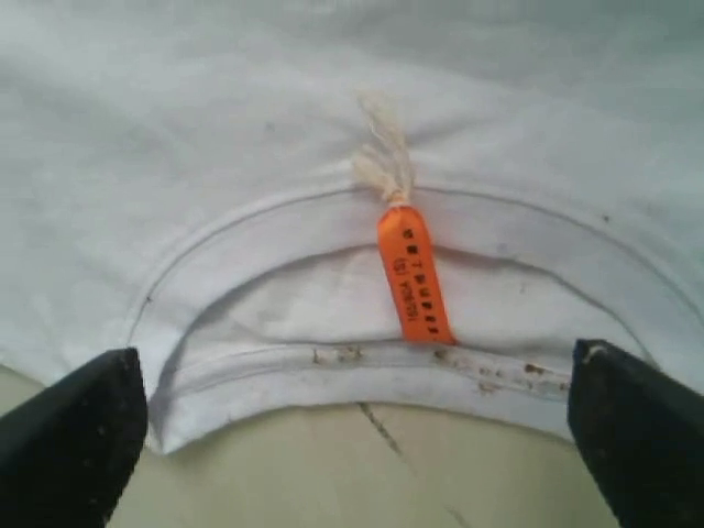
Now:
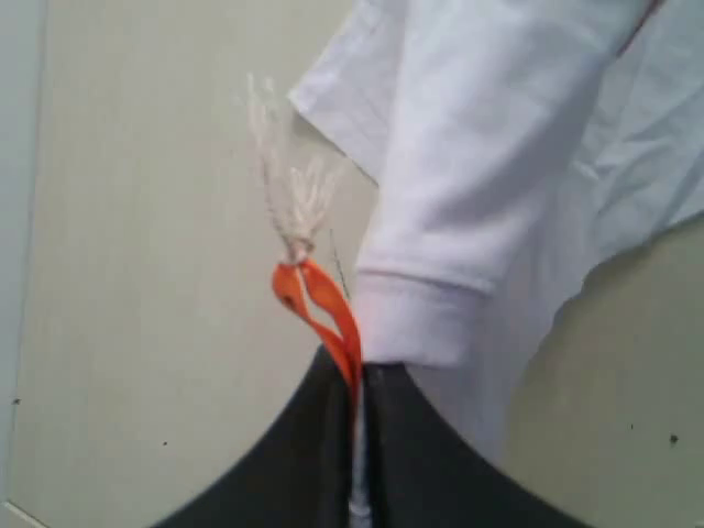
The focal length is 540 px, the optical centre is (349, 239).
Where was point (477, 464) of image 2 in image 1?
on the gripper
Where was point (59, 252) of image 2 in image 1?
out of view
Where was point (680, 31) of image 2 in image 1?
out of view
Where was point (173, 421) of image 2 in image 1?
out of view
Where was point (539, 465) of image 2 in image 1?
out of view
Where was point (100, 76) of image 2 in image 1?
out of view
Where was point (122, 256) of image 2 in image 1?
out of view
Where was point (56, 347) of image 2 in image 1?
out of view
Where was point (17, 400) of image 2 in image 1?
out of view
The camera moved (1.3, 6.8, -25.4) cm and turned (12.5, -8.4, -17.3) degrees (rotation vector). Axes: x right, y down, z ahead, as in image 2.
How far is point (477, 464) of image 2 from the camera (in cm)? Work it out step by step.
Match in image 1: it moves with the camera, so can't triangulate
Depth by eye ≈ 7.2 cm
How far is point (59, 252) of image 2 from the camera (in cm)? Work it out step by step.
Match in image 1: out of view, so can't triangulate
Depth by eye ≈ 52.3 cm
